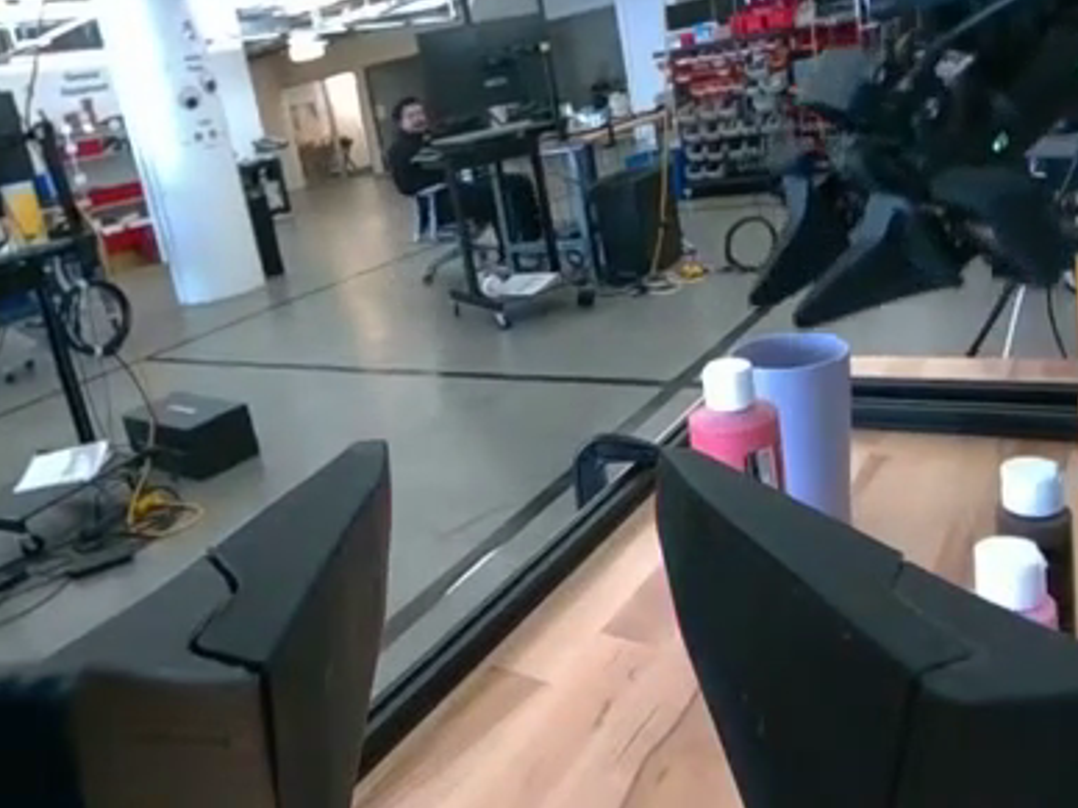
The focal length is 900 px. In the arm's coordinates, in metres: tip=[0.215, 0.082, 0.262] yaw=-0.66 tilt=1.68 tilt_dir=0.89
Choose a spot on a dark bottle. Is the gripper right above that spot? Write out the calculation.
Dark bottle: pixel (1032, 495)
Going straight down, the gripper lands: below the picture
Offset right in the picture ≈ 0.244 m
Offset up in the picture ≈ 0.311 m
Picture right, in the arm's axes = (cos(yaw), sin(yaw)) = (cos(-0.66), sin(-0.66)) = (0.790, -0.613)
Picture up, in the arm's axes = (-sin(yaw), cos(yaw)) = (0.613, 0.790)
Move = offset right × picture right + offset up × picture up = 0.244 × (0.790, -0.613) + 0.311 × (0.613, 0.790) = (0.383, 0.096) m
Target = tip + move = (0.215, 0.082) + (0.383, 0.096) = (0.598, 0.178) m
Length of the move = √(0.383² + 0.096²) = 0.395 m
Lined up (within 0.02 m)? 0.395 ≥ 0.02, so no
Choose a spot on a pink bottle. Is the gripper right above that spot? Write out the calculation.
Pink bottle: pixel (734, 426)
Going straight down, the gripper lands: below the picture
Offset right in the picture ≈ 0.116 m
Offset up in the picture ≈ 0.360 m
Picture right, in the arm's axes = (cos(yaw), sin(yaw)) = (cos(-0.66), sin(-0.66)) = (0.790, -0.613)
Picture up, in the arm's axes = (-sin(yaw), cos(yaw)) = (0.613, 0.790)
Move = offset right × picture right + offset up × picture up = 0.116 × (0.790, -0.613) + 0.360 × (0.613, 0.790) = (0.312, 0.213) m
Target = tip + move = (0.215, 0.082) + (0.312, 0.213) = (0.527, 0.295) m
Length of the move = √(0.312² + 0.213²) = 0.378 m
Lined up (within 0.02 m)? 0.378 ≥ 0.02, so no
